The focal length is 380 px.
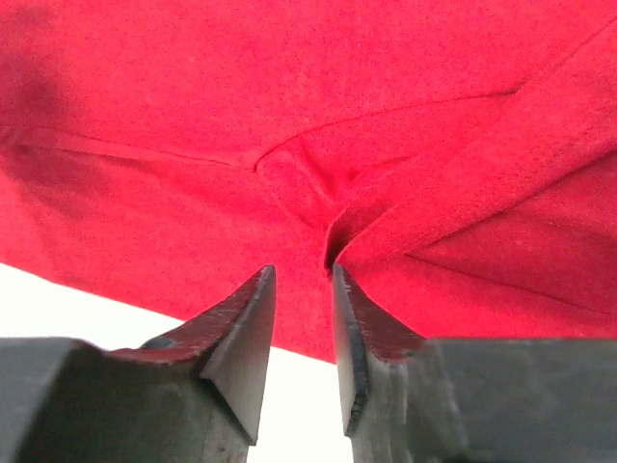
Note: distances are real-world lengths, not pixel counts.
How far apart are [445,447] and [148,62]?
0.881 feet

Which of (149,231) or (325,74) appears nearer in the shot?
(325,74)

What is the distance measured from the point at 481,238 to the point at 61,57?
0.974 feet

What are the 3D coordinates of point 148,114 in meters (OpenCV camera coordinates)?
(-0.109, -0.075, 0.245)

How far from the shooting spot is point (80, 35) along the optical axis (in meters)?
0.253

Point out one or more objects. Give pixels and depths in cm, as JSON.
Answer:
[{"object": "red cloth", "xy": [193, 96], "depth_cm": 23.1}]

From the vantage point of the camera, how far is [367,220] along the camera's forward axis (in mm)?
192

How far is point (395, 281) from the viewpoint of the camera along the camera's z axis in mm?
202

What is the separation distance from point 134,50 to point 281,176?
0.439 feet

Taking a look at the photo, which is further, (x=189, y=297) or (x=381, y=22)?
(x=189, y=297)

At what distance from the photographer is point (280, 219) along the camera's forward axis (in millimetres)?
218

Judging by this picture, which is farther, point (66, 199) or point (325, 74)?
point (66, 199)

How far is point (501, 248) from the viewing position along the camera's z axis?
0.585 ft

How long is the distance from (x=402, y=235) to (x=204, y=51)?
0.515ft

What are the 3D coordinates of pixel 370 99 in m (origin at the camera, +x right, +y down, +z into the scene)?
(0.027, -0.065, 0.188)

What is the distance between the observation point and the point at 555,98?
15.7 centimetres

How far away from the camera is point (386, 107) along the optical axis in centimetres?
18.6

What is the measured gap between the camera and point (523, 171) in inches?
6.39
